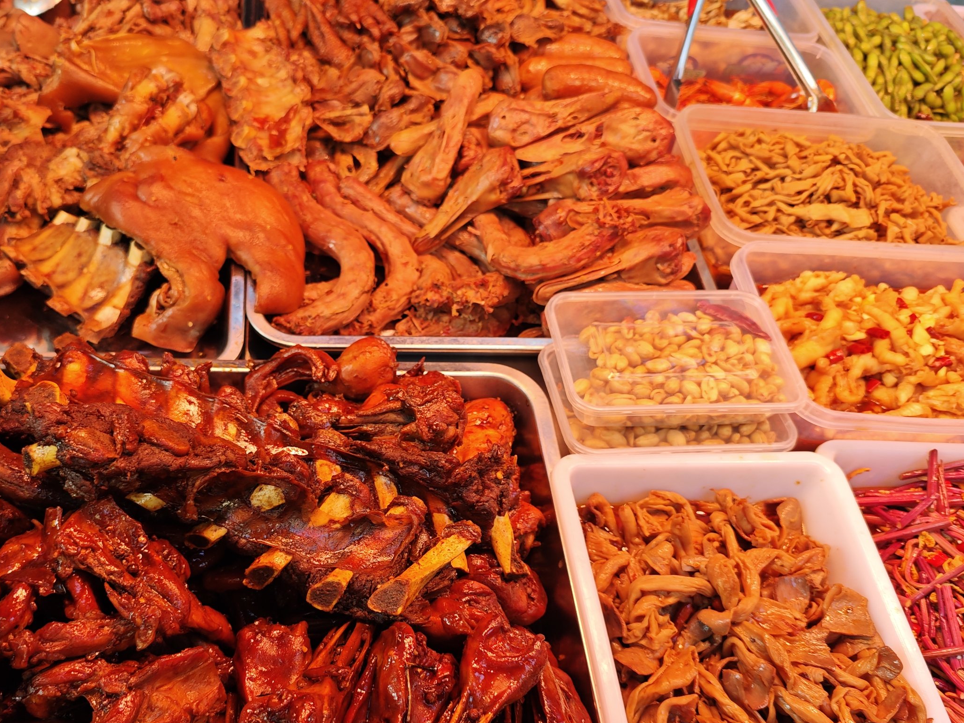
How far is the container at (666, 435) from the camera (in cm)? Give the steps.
Endpoints: (538, 363), (796, 438)
Real span ≈ 20.6 cm
Span in the image = √((796 − 538)² + (438 − 363)²) = 269 px
Focal length ≈ 850 px
Distance = focal length × real span / span in the image = 850 × 20.6 / 269 = 65.1 cm
